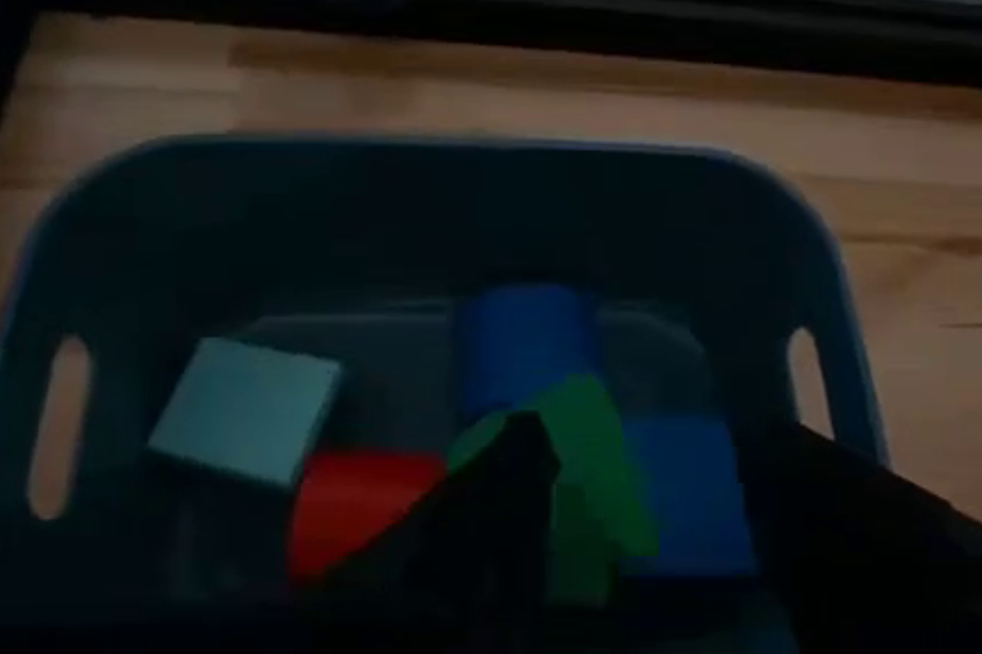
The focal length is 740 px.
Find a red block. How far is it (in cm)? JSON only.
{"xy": [352, 504], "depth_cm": 15.4}
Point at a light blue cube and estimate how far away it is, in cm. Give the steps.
Position in the image: (247, 413)
Edge pixels: (177, 386), (319, 428)
Size in the image = √((319 − 177)² + (428 − 386)²) = 148 px
Real size ≈ 3.3 cm
Distance = focal length × real size / size in the image = 740 × 3.3 / 148 = 16.5 cm
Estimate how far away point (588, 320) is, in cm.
18.7
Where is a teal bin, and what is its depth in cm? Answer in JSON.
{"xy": [427, 160], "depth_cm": 15.2}
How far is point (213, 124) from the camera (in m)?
0.21
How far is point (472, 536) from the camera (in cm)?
6.6
